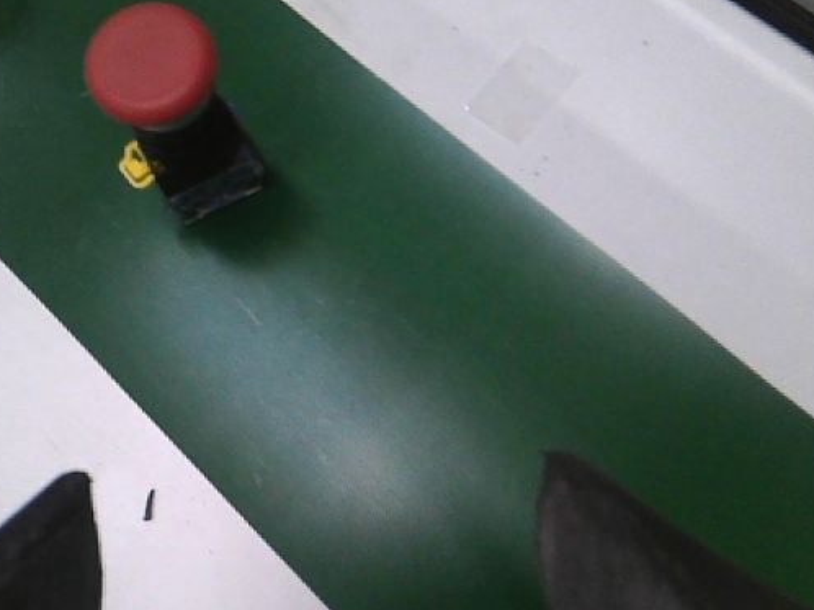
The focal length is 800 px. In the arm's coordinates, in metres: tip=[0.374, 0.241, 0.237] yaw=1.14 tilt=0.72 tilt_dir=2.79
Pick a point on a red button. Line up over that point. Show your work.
Red button: at (154, 53)
Spot straight below the gripper: (360, 570)
Error right in the picture ≈ -0.046 m
Error up in the picture ≈ 0.125 m
Picture right, in the arm's axes = (cos(yaw), sin(yaw)) = (cos(1.14), sin(1.14)) = (0.418, 0.909)
Picture up, in the arm's axes = (-sin(yaw), cos(yaw)) = (-0.909, 0.418)
Move = error right * picture right + error up * picture up = -0.046 * (0.418, 0.909) + 0.125 * (-0.909, 0.418) = (-0.133, 0.010) m
New position = tip + move = (0.374, 0.241) + (-0.133, 0.010) = (0.241, 0.251) m
Distance to move = sqrt((-0.133)^2 + 0.010^2) = 0.133 m
Lined up before moving (within 0.02 m)? 0.133 >= 0.02, so no
